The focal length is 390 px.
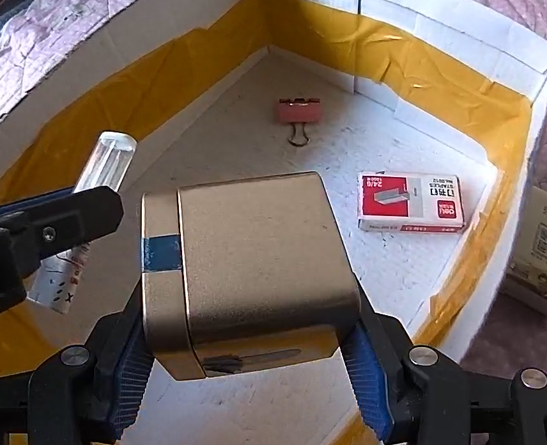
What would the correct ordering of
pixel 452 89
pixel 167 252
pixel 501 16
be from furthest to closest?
pixel 452 89 > pixel 501 16 > pixel 167 252

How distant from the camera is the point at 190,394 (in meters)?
0.217

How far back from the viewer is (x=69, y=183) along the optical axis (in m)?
0.230

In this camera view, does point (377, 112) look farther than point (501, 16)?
Yes

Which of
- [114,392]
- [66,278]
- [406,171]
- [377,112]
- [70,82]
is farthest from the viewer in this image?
[377,112]

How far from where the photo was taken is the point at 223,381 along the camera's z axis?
219 millimetres

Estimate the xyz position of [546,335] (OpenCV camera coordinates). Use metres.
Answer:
(0.180, 0.080, 0.206)

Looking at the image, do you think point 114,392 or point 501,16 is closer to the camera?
point 114,392

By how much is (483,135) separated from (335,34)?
0.126 meters

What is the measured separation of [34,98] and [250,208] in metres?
0.153

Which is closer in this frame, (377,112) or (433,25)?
(433,25)

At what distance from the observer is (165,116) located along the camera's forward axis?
270 mm

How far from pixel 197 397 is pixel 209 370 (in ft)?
0.446

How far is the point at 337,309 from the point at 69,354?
62mm

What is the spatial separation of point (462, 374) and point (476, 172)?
0.213m

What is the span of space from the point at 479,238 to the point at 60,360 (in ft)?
0.633

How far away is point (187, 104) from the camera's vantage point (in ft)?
0.921

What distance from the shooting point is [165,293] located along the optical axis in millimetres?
88

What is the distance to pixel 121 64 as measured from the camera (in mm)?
210

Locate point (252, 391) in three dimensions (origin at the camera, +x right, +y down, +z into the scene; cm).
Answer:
(-1.1, 10.0, 21.6)

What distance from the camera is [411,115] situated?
0.885 feet

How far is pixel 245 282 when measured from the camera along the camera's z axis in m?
0.090

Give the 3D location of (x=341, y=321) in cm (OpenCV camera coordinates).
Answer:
(1.6, 2.4, 9.1)
